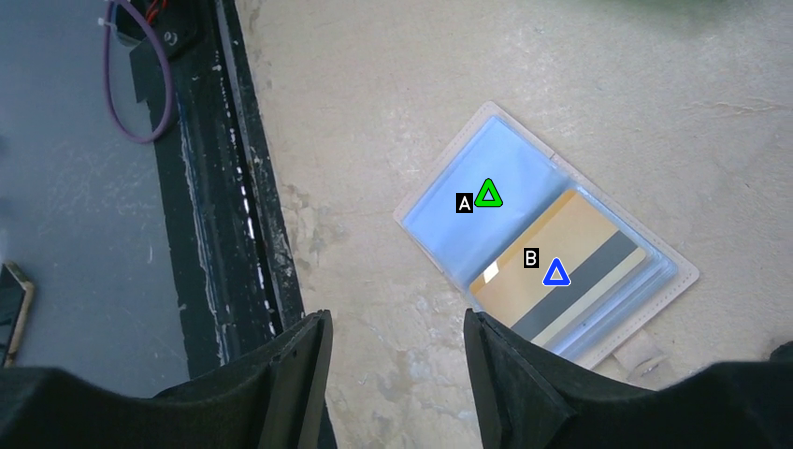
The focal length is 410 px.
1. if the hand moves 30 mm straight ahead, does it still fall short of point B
yes
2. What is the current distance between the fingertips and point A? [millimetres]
133 mm
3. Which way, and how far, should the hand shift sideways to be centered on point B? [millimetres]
right by 88 mm
